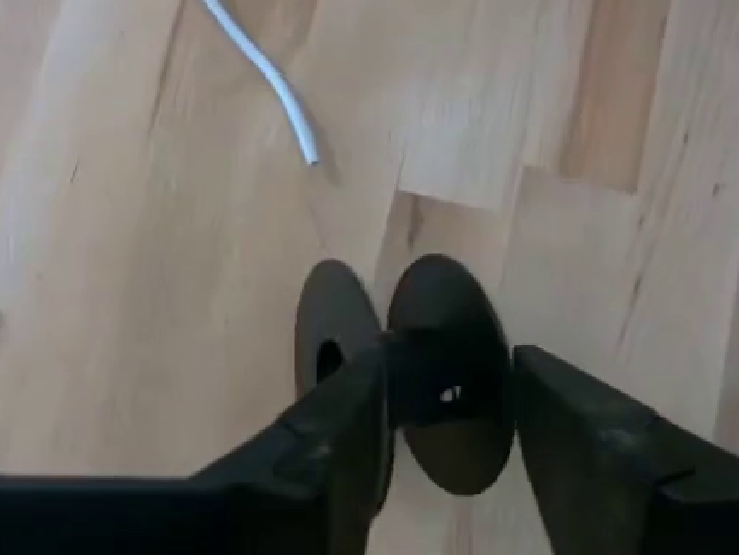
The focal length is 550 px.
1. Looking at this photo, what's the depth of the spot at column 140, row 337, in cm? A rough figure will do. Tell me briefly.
The spot at column 140, row 337 appears at a camera distance of 19 centimeters.
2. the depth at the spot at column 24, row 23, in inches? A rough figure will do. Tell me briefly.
Along the camera's viewing axis, the spot at column 24, row 23 is 8 inches out.
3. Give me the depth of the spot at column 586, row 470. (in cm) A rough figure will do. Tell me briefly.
The z-distance from the camera to the spot at column 586, row 470 is 7 centimeters.
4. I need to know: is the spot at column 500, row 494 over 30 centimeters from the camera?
no
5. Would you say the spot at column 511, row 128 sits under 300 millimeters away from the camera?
yes
